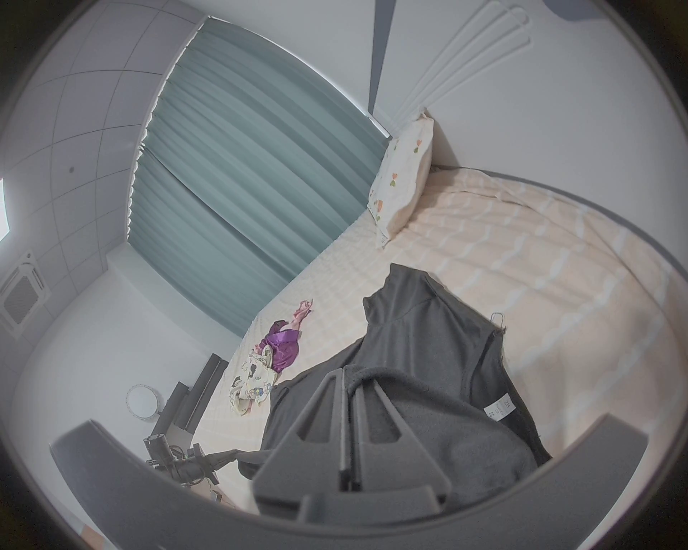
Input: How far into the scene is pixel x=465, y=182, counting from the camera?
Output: 43.9 centimetres
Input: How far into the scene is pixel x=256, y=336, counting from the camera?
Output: 120.8 centimetres
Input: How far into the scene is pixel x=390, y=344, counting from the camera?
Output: 30.5 centimetres
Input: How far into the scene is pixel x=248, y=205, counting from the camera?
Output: 156.5 centimetres
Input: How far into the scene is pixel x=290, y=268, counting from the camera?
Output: 189.0 centimetres
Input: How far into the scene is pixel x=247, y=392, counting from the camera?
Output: 55.7 centimetres
